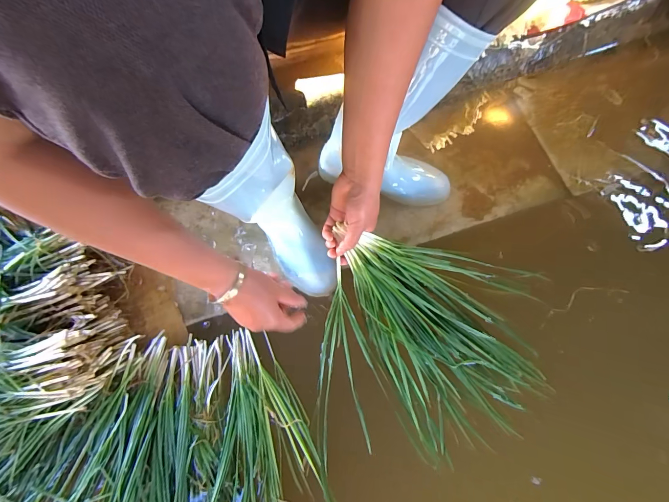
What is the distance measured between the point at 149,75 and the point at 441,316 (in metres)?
0.467

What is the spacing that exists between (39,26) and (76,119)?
4.7 cm

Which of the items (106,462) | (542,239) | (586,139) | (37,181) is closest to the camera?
(37,181)

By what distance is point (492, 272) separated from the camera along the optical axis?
524 mm

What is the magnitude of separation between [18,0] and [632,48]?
99.1 centimetres

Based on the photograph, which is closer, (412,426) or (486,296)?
(412,426)

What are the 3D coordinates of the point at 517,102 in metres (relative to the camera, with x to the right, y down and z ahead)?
(0.384, -0.310, 0.644)

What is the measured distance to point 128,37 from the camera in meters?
0.125

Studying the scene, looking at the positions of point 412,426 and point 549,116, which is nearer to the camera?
point 412,426

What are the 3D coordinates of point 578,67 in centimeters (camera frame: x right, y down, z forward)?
(52.4, -39.4, 66.1)

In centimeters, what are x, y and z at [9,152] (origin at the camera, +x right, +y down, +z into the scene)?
(-24.6, -7.5, 23.3)

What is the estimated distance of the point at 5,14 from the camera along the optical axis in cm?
10.5

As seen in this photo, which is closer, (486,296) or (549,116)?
(486,296)

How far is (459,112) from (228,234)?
1.967ft

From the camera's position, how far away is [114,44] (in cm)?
12.3

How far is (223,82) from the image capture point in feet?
0.609

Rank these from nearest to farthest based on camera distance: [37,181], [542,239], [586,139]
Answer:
[37,181] → [586,139] → [542,239]

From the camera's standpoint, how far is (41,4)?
10.6cm

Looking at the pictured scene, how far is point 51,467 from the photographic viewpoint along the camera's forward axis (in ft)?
1.459

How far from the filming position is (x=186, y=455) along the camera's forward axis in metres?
0.441

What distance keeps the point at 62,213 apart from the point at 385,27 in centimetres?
34.2

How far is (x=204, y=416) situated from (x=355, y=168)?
0.424 meters

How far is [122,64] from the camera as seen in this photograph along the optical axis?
13.0 centimetres
